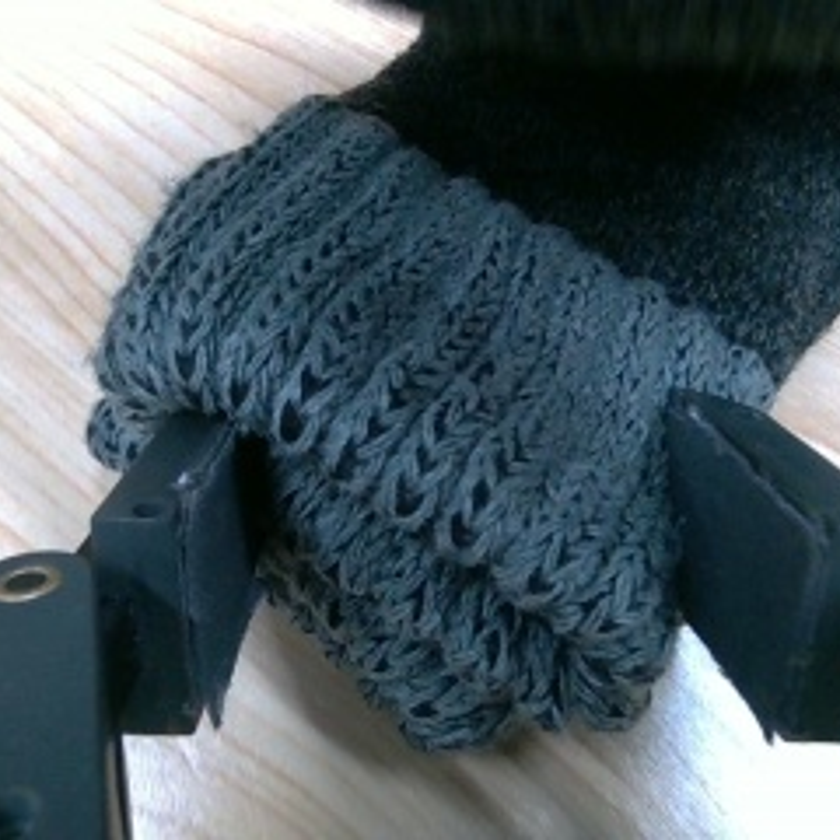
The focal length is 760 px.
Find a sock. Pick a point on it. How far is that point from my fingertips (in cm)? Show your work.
Where the fingertips would meet: pixel (457, 463), depth ≈ 11.2 cm
Sock: pixel (519, 239), depth ≈ 9.1 cm
Forward = object depth - fingertip depth = 9.1 - 11.2 = -2.1 cm
Right of the fingertips ≈ 0.6 cm
Down from the fingertips ≈ -2.8 cm
Straight-line distance = sqrt(forward^2 + right^2 + down^2) = sqrt((-2.1)^2 + 0.6^2 + (-2.8)^2) = 3.6 cm
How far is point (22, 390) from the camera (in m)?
0.13
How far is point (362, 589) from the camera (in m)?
0.08
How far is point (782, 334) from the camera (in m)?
0.10
